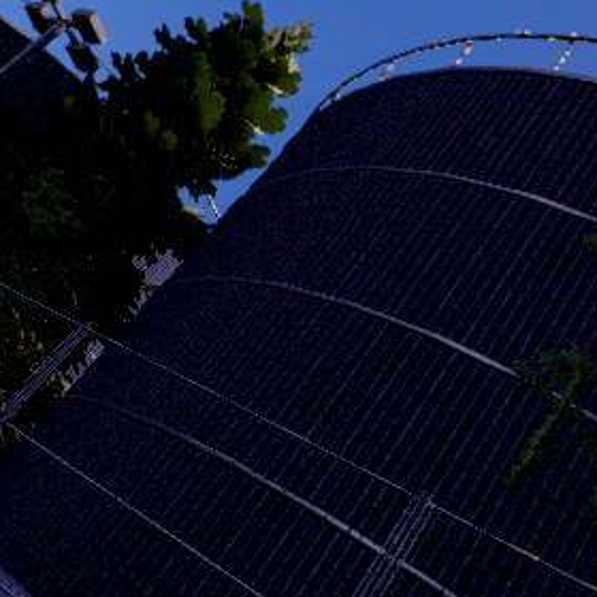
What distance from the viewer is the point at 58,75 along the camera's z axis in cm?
2276

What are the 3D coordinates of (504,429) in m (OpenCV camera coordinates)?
(2.71, 1.77, 9.01)

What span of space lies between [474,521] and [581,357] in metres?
2.85

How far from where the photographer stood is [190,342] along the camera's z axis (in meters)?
11.5

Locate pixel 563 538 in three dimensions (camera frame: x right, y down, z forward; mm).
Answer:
(3274, 2987, 8301)

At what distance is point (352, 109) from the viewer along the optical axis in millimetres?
15543

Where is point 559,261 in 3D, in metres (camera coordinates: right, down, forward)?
(3.90, -0.51, 10.55)

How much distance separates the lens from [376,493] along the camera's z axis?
28.3 ft

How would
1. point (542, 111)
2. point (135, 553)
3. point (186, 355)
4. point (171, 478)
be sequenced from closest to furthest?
point (135, 553) < point (171, 478) < point (186, 355) < point (542, 111)

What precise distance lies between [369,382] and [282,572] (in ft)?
9.60

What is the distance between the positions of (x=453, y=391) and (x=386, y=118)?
682 centimetres

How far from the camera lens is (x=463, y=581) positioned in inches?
314

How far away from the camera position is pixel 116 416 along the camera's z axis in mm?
10943

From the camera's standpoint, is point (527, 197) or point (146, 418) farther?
point (527, 197)

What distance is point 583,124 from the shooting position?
12.2m

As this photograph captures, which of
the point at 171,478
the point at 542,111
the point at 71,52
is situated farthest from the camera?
the point at 71,52

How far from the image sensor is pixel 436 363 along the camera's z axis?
967 cm

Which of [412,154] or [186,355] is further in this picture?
[412,154]

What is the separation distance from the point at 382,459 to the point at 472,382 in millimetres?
1697

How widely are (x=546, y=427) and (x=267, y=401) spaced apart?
3811 millimetres

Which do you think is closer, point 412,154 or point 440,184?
point 440,184

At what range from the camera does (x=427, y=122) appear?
44.0 ft

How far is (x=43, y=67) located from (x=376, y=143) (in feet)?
46.0
